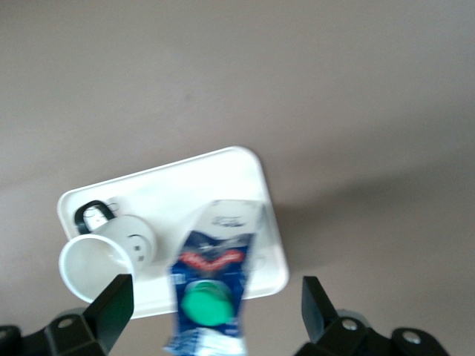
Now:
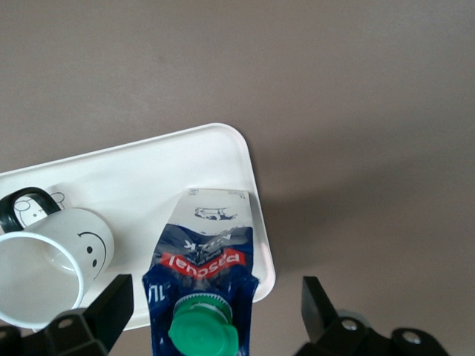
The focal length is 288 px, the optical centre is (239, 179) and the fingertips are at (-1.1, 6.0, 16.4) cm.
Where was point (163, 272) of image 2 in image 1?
[184, 265]
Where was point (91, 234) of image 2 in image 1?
[139, 236]
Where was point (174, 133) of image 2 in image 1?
[199, 156]
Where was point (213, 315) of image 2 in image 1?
[216, 295]
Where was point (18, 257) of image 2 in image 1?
[87, 253]
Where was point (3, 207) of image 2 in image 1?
[77, 215]
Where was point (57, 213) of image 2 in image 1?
[114, 219]
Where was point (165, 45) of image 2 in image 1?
[190, 86]
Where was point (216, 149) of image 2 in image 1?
[234, 167]
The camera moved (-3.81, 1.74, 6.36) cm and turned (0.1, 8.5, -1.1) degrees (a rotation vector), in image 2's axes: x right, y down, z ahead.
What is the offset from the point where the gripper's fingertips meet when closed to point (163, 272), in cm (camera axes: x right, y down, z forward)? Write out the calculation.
Same point in image 1: (184, 265)
Lens distortion: small
With the camera's turn undone = (184, 265) rotated by (-0.1, -8.5, 1.1) degrees = (136, 268)
Disparity in x = 136 - 163 = -27 px
Pixels from centre = 136 - 239 = -103 px
Depth = (focal length * move right - pixels from centre * move ahead) / disparity = (288 * (-3.81) - (-103) * 6.36) / (-27) = (-1097.28 - (-655.08)) / (-27) = -442.2 / (-27) = 16.4 cm
Right of the camera = (x - centre x) * depth / focal length = (163 - 239) * 16.4 / 288 = -4.3 cm
Down from the camera = (y - centre y) * depth / focal length = (272 - 179) * 16.4 / 288 = 5.3 cm
Offset = (right, down, depth) - fingertips = (-4.3, 5.3, 16.4) - (-1.1, 6.0, 16.4) = (-3.2, -0.7, 0.0) cm
Would closing now pinch that exact spot? maybe
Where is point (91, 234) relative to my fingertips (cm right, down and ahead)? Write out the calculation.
Same point in image 1: (139, 236)
Lens distortion: small
With the camera's turn undone = (139, 236) rotated by (-0.1, -8.5, 1.1) degrees = (87, 238)
Disparity in x = 87 - 91 = -4 px, too small to triangulate
Estimated depth: about 30.5 cm
Right of the camera = (x - centre x) * depth / focal length = (91 - 239) * 30.5 / 288 = -15.7 cm
Down from the camera = (y - centre y) * depth / focal length = (234 - 179) * 30.5 / 288 = 5.8 cm
Offset = (right, down, depth) - fingertips = (-15.7, 5.8, 30.5) - (-1.1, 6.0, 16.4) = (-14.6, -0.2, 14.1) cm
Would closing now pinch that exact spot? no
